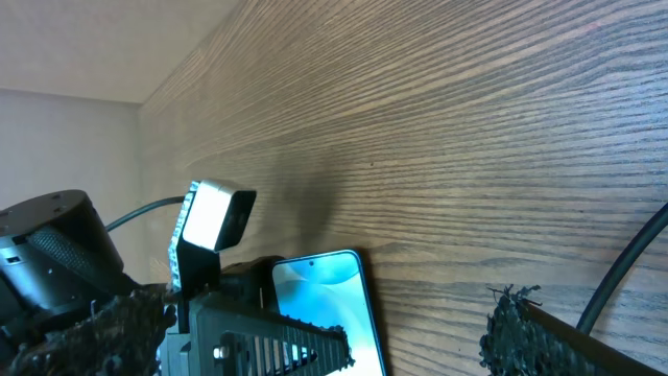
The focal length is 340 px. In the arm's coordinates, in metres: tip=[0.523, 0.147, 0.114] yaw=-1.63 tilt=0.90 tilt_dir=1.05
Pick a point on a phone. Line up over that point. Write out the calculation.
Phone: pixel (318, 281)
Going straight down, the gripper lands at: (508, 243)
Gap right in the image ≈ -0.130 m
Gap up in the image ≈ -0.051 m
Image right, in the arm's axes = (cos(yaw), sin(yaw)) = (cos(-1.63), sin(-1.63)) = (-0.059, -0.998)
Image up, in the arm's axes = (-sin(yaw), cos(yaw)) = (0.998, -0.059)
Move = gap right · image right + gap up · image up = -0.130 · (-0.059, -0.998) + (-0.051) · (0.998, -0.059) = (-0.043, 0.133) m
Goal = tip + move = (0.523, 0.147) + (-0.043, 0.133) = (0.480, 0.280) m
Distance to move = √((-0.043)² + 0.133²) = 0.140 m
Lined up before the move (within 0.02 m)? 0.140 ≥ 0.02, so no
